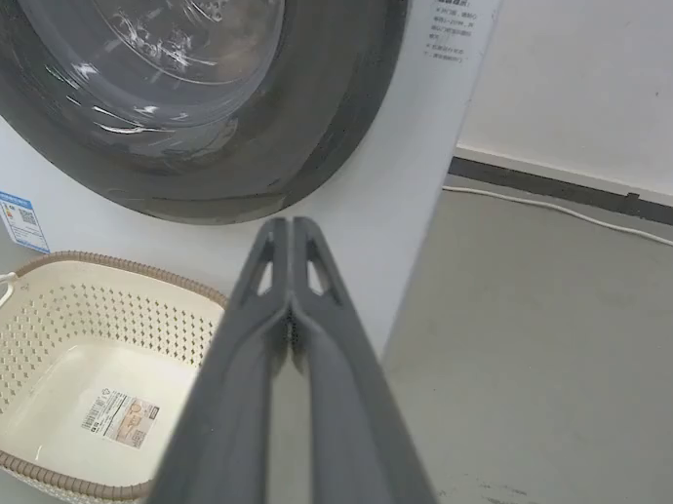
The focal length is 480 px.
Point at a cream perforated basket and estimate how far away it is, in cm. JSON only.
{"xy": [53, 392], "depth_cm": 60.7}
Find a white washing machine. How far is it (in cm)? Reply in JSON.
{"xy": [209, 17], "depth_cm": 45.2}
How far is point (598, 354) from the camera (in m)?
0.690
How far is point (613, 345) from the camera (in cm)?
70.1
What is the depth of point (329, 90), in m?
0.358
